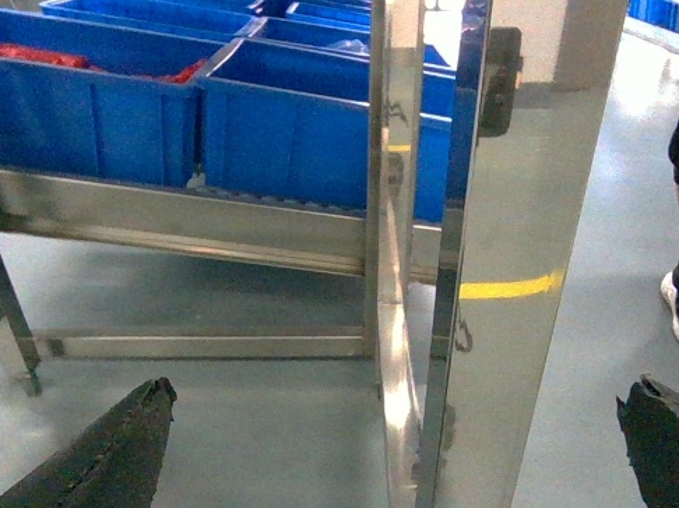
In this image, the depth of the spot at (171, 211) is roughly 851 millimeters.
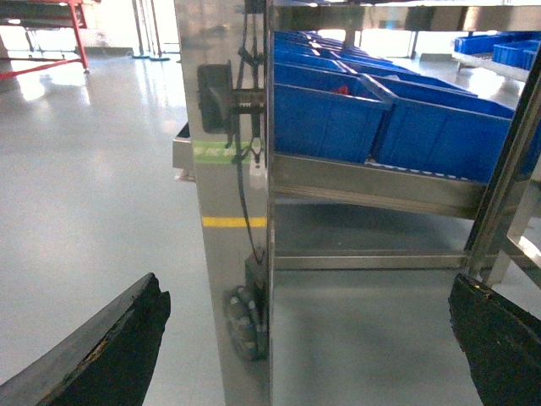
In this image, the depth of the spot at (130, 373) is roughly 80 millimeters.
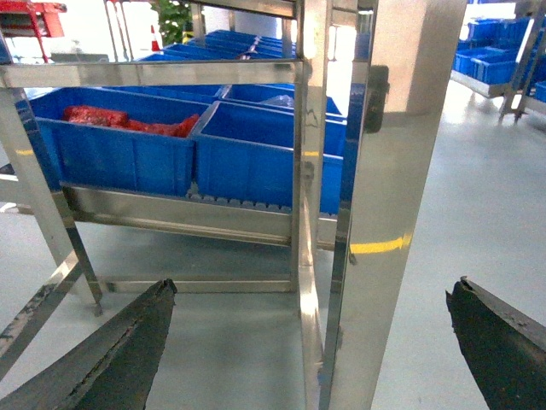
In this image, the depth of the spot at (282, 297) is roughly 1009 millimeters.
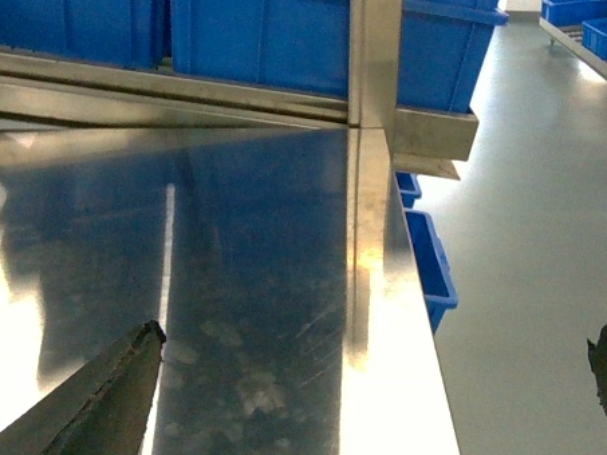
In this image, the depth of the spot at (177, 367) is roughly 371 millimeters.
